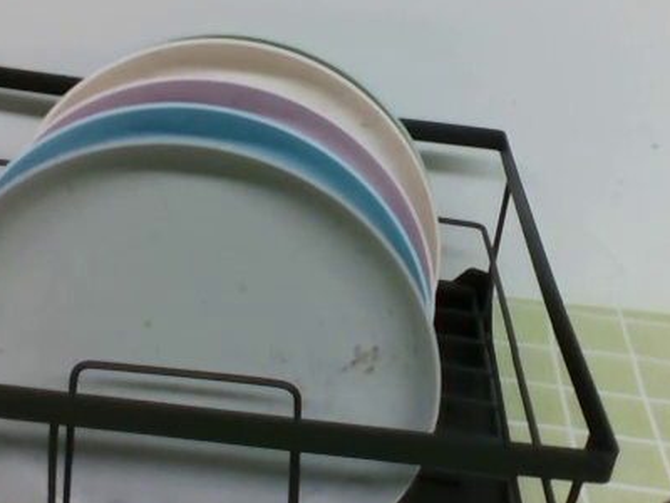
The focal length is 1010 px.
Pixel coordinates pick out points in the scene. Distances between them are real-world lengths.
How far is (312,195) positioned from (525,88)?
0.277m

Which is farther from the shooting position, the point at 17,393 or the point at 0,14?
the point at 0,14

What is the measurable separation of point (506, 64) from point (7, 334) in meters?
0.326

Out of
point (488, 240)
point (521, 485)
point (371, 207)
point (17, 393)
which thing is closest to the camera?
point (17, 393)

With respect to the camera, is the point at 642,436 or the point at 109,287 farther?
the point at 642,436

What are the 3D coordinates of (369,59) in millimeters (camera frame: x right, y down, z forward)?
(19, -108, 577)

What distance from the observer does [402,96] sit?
590mm

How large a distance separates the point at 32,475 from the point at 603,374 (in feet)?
1.115

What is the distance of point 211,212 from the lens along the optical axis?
35.8 centimetres

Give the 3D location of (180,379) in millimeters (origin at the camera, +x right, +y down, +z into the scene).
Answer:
(-60, 49, 389)

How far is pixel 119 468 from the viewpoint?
408 mm

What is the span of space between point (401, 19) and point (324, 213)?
0.245 meters

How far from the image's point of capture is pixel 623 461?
531 mm

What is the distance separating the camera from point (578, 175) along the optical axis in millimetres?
616

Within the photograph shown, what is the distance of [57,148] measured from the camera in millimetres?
348

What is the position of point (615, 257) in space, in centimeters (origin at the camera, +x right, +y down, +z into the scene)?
(17.7, 0.4, 64.7)

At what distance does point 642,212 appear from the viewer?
0.628 metres

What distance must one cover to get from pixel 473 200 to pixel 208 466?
28.3 centimetres

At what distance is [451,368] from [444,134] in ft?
0.433

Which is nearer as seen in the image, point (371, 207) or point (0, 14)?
point (371, 207)

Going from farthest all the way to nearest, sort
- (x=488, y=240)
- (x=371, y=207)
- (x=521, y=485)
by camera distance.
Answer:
(x=488, y=240) → (x=521, y=485) → (x=371, y=207)

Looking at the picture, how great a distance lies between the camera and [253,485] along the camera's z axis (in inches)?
16.13

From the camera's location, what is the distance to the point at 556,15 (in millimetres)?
562
